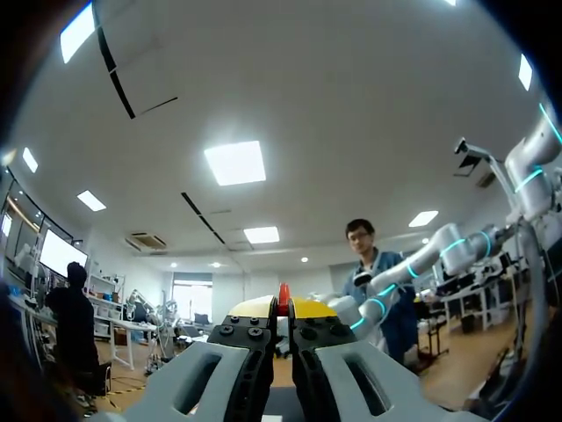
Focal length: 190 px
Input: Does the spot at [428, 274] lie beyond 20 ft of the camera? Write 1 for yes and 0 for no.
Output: 0
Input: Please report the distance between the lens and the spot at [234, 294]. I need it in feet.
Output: It's 16.6 ft away.
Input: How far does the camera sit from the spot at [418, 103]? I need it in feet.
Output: The spot at [418, 103] sits about 4.1 ft away.
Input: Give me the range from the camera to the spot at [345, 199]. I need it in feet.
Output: 8.9 ft.
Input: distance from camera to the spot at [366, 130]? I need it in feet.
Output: I'd say 5.4 ft.
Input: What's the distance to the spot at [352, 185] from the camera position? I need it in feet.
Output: 8.0 ft or so.
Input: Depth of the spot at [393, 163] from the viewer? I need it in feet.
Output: Approximately 6.8 ft.
